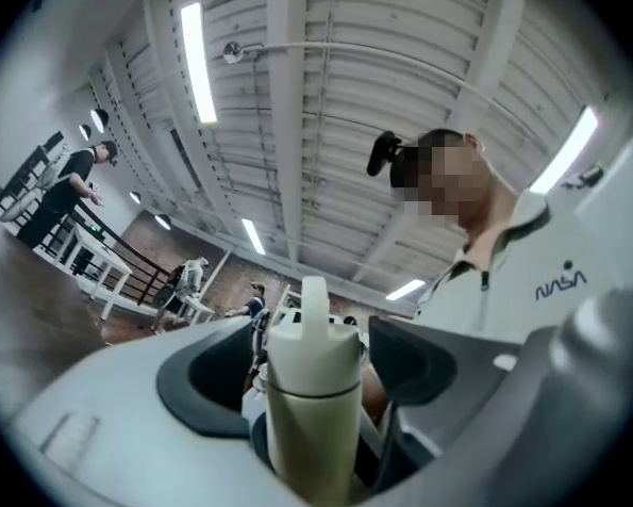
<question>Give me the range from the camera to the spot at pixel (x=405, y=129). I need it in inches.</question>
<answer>About 46.9 in.</answer>
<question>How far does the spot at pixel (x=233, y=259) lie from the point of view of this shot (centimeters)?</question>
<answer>About 420.8 cm.</answer>
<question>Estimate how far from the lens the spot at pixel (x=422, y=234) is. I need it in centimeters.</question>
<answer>About 229.2 cm.</answer>
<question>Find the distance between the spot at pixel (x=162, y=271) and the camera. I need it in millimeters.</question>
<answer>About 2254 mm.</answer>
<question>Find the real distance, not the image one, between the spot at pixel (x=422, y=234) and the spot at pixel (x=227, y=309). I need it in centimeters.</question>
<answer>About 444.6 cm.</answer>
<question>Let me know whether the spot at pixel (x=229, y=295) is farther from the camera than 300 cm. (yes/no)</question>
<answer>Yes.</answer>
